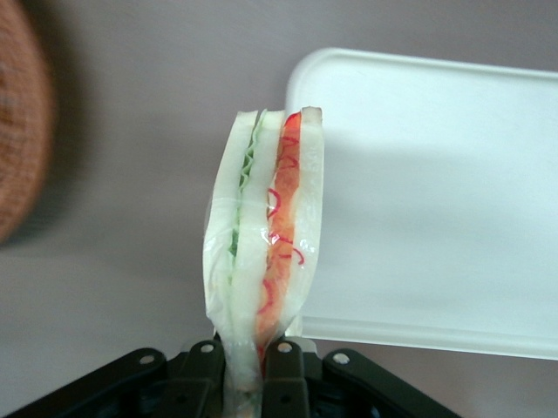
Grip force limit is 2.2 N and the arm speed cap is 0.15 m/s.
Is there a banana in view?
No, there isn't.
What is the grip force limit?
The grip force limit is 2.2 N.
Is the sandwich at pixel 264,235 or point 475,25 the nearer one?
The sandwich at pixel 264,235.
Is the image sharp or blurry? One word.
Blurry
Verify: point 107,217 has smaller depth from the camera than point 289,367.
Nope.
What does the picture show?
A black gripper holds a wrapped sandwich over a grey surface, with a white tray on the right and part of a brown woven item on the left.
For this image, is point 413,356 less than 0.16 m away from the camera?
Nope.
